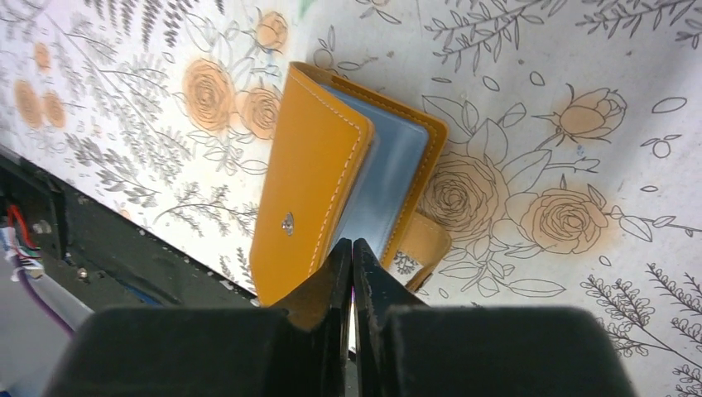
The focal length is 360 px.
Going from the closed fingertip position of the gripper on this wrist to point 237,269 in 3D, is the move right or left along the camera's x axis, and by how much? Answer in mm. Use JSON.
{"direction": "left", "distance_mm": 75}

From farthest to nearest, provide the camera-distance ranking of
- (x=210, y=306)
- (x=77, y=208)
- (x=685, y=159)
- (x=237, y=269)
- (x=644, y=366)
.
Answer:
(x=77, y=208) → (x=210, y=306) → (x=237, y=269) → (x=644, y=366) → (x=685, y=159)

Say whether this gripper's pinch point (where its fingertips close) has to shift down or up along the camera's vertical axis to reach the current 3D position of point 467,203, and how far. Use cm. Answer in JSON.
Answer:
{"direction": "up", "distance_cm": 1.8}

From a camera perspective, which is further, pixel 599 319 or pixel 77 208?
pixel 77 208

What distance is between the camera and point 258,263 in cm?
17.1

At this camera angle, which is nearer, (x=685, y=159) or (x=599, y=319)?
(x=685, y=159)

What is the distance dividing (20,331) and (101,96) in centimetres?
41.9

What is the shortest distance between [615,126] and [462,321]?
12.3 centimetres

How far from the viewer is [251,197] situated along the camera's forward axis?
0.21 m

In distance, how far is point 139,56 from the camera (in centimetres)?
21.9

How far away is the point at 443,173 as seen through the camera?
152mm

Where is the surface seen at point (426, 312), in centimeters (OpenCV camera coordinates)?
(0.7, 1.0, 3.3)

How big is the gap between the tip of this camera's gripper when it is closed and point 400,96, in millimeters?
66

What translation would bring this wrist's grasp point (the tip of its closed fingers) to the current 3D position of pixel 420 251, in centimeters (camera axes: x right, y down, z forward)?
(3.1, 0.4, 1.6)

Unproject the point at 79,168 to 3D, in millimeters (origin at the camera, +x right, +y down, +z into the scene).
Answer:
(-223, -28, 287)

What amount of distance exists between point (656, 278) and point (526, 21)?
10.2cm

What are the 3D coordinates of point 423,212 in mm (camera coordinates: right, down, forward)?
(31, 5, 161)

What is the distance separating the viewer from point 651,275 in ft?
0.42

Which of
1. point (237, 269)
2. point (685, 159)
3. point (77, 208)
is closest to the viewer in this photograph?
point (685, 159)

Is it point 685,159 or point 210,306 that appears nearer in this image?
point 685,159

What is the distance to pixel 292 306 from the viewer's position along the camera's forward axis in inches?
3.13

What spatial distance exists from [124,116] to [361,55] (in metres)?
0.18

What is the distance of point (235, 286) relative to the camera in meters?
0.24

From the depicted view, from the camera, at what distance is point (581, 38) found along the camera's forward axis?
11.8cm

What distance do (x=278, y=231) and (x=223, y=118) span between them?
8.7 cm

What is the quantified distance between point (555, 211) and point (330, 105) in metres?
0.09

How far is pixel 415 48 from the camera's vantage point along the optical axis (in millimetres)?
143
